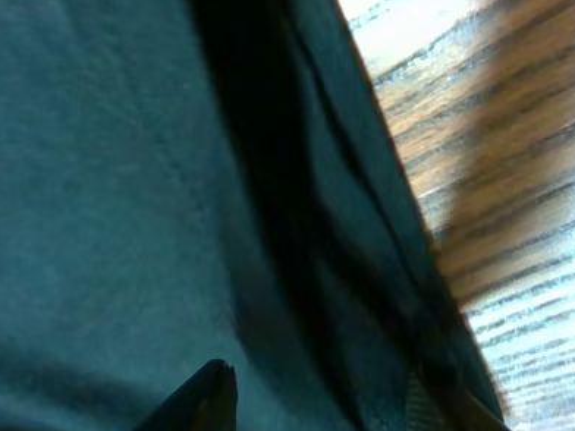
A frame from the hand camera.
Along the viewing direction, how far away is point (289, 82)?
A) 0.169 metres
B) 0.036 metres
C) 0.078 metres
C
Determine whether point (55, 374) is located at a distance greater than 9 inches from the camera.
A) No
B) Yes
A
